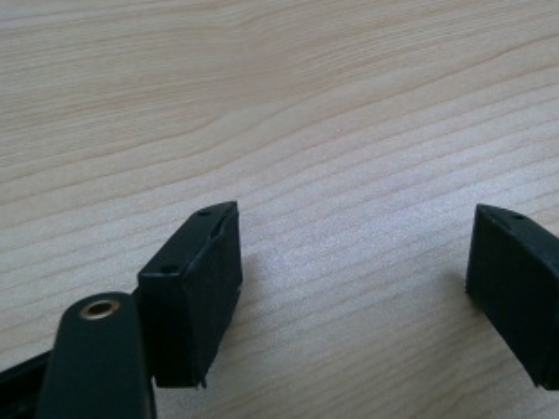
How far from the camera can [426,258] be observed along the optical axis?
106 mm

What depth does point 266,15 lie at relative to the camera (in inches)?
6.59

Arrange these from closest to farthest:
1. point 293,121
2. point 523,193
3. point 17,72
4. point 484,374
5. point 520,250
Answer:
point 520,250 < point 484,374 < point 523,193 < point 293,121 < point 17,72

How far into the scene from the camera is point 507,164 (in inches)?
4.72

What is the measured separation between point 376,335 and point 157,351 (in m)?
0.054

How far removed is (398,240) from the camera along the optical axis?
110 millimetres

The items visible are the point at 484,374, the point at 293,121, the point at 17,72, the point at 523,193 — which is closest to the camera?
the point at 484,374

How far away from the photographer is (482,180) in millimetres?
118

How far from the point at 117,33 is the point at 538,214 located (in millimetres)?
172

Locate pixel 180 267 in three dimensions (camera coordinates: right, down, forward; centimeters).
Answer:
(-1.6, 1.0, 6.8)

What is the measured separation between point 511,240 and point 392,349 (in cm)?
4.1

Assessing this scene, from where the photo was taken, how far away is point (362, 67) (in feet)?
0.483

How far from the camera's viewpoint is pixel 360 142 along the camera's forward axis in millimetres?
129

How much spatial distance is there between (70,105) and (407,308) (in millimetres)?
134

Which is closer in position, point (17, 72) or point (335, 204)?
point (335, 204)

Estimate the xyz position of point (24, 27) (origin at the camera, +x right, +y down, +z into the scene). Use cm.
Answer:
(-10.5, -7.5, 17.2)

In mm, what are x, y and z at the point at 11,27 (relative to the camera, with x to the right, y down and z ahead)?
(-110, -75, 172)

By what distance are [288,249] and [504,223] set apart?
0.057 meters

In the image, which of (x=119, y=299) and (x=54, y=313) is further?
(x=54, y=313)

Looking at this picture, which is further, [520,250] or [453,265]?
[453,265]

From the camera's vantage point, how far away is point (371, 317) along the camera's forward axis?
0.100 m

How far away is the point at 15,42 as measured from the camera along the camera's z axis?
0.550ft
